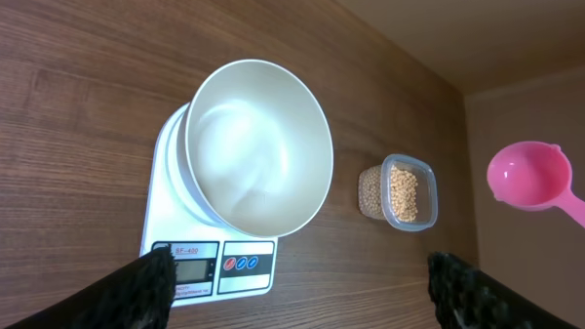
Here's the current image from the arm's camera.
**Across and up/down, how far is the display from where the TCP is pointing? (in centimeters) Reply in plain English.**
Correction is 11.7 cm to the left and 16.6 cm down.

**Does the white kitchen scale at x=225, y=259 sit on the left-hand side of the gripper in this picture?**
Yes

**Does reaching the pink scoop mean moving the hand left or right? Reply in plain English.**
Pretty sure it's right.

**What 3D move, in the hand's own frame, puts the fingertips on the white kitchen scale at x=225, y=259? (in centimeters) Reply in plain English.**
Measured from the fingertips in the gripper frame, the white kitchen scale at x=225, y=259 lies 9.0 cm to the left, 17.7 cm down and 18.2 cm forward.

